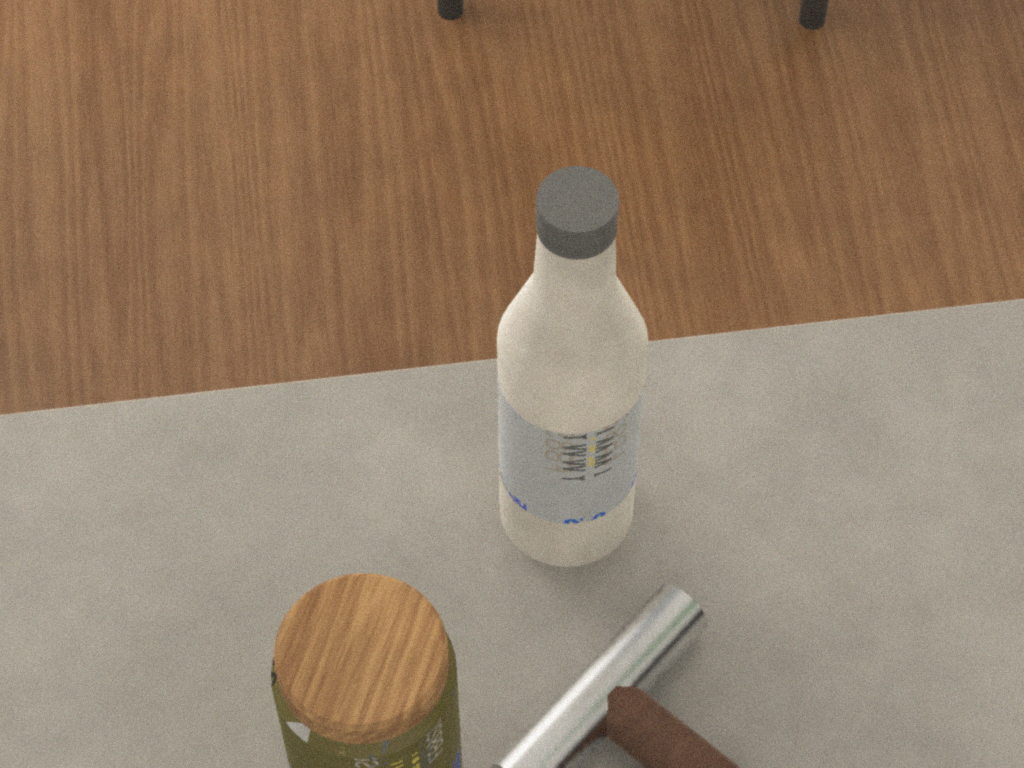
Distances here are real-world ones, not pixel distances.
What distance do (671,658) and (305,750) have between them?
0.631 feet

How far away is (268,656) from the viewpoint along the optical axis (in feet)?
3.19

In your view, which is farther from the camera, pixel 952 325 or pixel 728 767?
pixel 952 325

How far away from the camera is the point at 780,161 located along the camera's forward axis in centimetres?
226.2

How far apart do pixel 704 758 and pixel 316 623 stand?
19.2 centimetres

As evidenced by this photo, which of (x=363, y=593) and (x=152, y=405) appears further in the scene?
(x=152, y=405)

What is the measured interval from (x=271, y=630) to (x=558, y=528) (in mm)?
133

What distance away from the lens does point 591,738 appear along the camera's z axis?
0.93 m

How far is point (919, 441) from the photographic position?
40.45 inches

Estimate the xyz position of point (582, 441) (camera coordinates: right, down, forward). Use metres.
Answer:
(0.028, 0.023, 0.902)

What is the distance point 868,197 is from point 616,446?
1.37 m

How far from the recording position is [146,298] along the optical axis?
2176mm

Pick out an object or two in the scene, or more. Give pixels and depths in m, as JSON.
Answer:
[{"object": "jar", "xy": [366, 678], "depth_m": 0.807}]

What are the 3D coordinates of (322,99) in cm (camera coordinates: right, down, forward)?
(-19.4, -29.2, 230.6)

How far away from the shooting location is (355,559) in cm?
99.6

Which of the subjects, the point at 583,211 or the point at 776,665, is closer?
the point at 583,211

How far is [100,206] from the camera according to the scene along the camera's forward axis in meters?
2.23

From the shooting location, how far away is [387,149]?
2.27 m
